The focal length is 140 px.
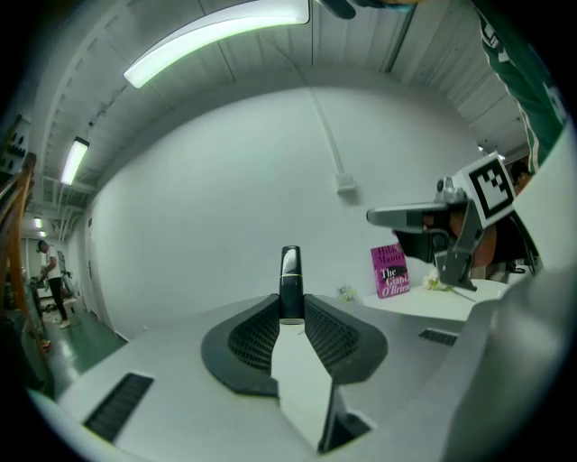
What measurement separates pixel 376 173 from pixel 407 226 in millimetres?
652

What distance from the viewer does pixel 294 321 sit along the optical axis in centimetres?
10.4

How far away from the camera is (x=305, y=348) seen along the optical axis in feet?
1.097

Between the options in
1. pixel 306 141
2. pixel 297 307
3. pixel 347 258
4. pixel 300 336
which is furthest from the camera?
pixel 306 141

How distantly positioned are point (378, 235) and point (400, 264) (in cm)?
18.1

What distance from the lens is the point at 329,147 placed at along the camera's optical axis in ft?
2.139

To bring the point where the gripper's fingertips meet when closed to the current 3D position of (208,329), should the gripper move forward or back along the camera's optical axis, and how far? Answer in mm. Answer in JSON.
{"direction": "back", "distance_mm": 56}

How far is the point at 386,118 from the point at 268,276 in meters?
1.229

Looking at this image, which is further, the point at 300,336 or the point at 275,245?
the point at 275,245

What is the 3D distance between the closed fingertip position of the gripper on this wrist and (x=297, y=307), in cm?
1.3

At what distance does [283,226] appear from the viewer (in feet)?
2.117

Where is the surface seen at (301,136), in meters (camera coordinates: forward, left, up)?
(0.671, -0.071, 0.522)

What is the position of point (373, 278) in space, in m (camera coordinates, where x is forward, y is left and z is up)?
(0.586, -0.417, -0.239)

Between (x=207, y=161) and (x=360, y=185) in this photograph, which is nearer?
(x=360, y=185)

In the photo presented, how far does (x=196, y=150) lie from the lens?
73.6 centimetres

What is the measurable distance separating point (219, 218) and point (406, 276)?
3.224 feet

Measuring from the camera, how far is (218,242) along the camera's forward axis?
0.673m

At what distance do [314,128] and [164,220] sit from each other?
3.648 feet

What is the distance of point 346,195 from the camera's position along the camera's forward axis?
627 mm

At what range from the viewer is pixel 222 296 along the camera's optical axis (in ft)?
2.140

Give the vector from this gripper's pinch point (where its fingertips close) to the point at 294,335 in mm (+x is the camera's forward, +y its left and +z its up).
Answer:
(300, -11, -319)

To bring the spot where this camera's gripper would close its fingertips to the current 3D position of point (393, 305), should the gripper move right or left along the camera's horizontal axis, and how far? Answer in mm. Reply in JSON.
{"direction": "right", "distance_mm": 423}

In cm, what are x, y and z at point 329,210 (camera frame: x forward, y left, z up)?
(63.0, -19.4, 9.2)

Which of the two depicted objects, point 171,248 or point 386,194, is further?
point 171,248

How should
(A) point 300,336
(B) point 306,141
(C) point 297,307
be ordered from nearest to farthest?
(C) point 297,307
(A) point 300,336
(B) point 306,141

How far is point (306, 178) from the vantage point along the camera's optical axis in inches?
25.65

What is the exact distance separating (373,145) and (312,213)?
551mm
